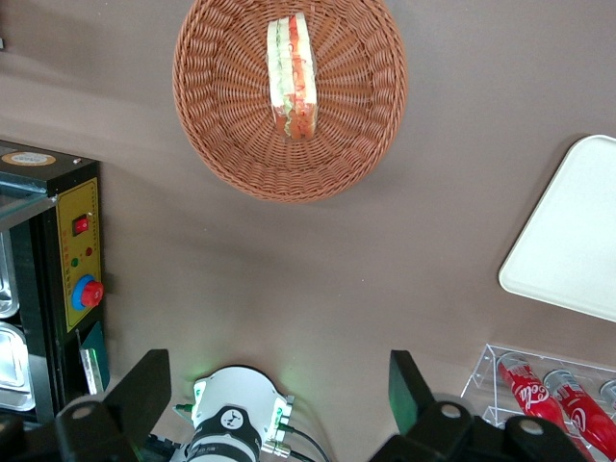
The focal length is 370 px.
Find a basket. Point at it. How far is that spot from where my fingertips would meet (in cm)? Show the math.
Where the fingertips would meet: pixel (282, 355), depth ≈ 16.3 cm
Basket: pixel (241, 145), depth ≈ 54.0 cm
Ahead = object depth - fingertip depth = 54.0 - 16.3 = 37.7 cm
Right of the fingertips ≈ -8.8 cm
Down from the fingertips ≈ -18.3 cm
Distance = sqrt(ahead^2 + right^2 + down^2) = sqrt(37.7^2 + (-8.8)^2 + (-18.3)^2) = 42.8 cm
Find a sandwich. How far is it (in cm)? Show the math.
Location: (294, 72)
Opposite edges: (269, 78), (314, 74)
Span in pixels = sqrt((314 - 269)^2 + (78 - 74)^2) = 45 px
Actual span ≈ 5.0 cm
Depth = focal length * actual span / span in pixels = 370 * 5.0 / 45 = 41.1 cm
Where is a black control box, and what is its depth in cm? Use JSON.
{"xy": [71, 259], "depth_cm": 54.7}
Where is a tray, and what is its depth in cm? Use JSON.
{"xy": [577, 241], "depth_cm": 57.7}
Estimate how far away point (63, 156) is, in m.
0.556
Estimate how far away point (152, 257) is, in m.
0.639
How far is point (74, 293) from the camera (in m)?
0.570
